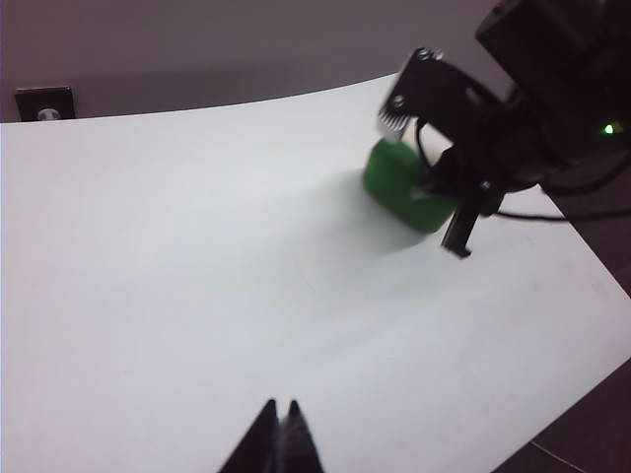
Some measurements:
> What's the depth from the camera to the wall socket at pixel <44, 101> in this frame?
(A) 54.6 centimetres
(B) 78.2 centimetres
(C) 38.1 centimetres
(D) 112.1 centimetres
B
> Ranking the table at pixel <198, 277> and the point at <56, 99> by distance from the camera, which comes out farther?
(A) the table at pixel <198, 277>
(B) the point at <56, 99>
B
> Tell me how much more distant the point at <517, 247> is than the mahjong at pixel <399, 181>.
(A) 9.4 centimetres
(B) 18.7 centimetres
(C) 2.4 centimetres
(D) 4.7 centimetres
A
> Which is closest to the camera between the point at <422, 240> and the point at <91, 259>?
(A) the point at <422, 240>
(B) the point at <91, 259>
B
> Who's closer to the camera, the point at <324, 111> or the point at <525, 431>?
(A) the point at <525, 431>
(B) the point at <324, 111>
A
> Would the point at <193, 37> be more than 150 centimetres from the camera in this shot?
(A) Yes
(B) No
B
